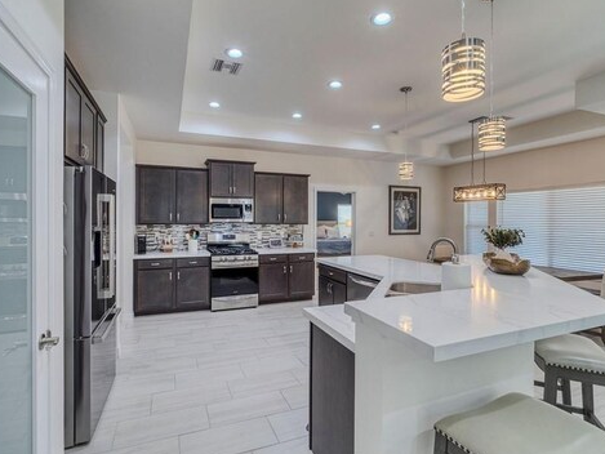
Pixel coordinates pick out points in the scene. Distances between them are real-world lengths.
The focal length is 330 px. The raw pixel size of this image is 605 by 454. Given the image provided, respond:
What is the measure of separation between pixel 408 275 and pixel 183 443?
219cm

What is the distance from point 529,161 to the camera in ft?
20.0

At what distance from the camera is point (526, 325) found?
3.60 ft

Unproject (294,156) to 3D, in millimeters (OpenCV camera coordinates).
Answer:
(-165, -1357, 6351)

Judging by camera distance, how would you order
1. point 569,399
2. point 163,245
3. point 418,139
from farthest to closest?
1. point 418,139
2. point 163,245
3. point 569,399

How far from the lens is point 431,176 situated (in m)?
7.80

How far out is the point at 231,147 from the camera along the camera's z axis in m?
5.79

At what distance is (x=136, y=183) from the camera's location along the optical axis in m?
4.97

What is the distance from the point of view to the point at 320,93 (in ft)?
13.4

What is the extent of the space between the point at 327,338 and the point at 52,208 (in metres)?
1.48

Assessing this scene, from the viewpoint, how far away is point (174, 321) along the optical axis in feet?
15.2

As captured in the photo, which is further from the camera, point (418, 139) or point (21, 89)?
point (418, 139)

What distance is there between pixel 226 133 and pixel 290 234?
2282mm

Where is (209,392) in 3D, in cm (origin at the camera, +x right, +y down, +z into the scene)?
(-79, 140, 280)

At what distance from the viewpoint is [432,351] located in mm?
919

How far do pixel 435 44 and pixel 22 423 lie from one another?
12.2 feet

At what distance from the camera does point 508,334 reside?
105 centimetres

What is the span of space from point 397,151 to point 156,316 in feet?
16.5

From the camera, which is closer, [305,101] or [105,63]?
[105,63]

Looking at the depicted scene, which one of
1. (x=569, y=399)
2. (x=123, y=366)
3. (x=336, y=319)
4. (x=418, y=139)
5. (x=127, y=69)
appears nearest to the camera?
(x=336, y=319)

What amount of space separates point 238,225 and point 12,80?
479 centimetres

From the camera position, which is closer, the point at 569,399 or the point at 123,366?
the point at 569,399

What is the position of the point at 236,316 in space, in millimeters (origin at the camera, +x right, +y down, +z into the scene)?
(-992, 1332, 4925)
